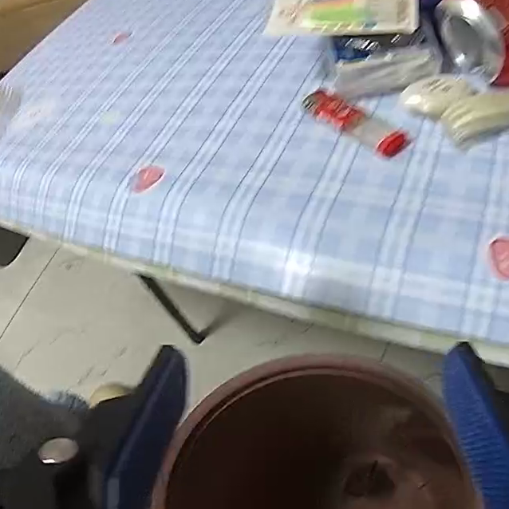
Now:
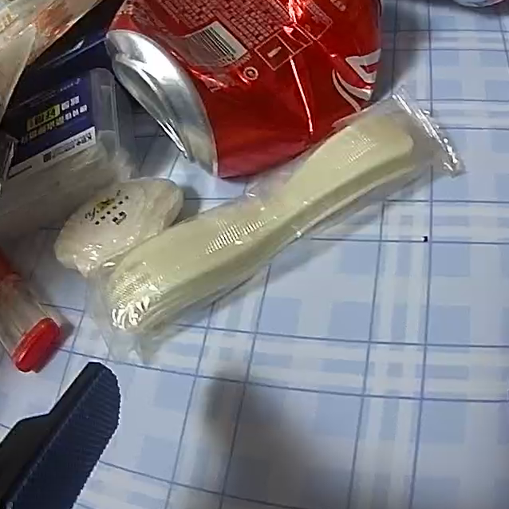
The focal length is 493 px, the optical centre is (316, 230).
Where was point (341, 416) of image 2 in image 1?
out of view
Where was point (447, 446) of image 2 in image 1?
out of view
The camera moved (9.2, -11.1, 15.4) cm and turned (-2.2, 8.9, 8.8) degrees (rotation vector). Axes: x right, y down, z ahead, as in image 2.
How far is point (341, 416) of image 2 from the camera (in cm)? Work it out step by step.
In image 1: out of view, so can't triangulate
Depth by eye ≈ 13.0 cm
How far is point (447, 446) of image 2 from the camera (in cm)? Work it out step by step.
In image 1: out of view, so can't triangulate
Depth by eye ≈ 11.9 cm
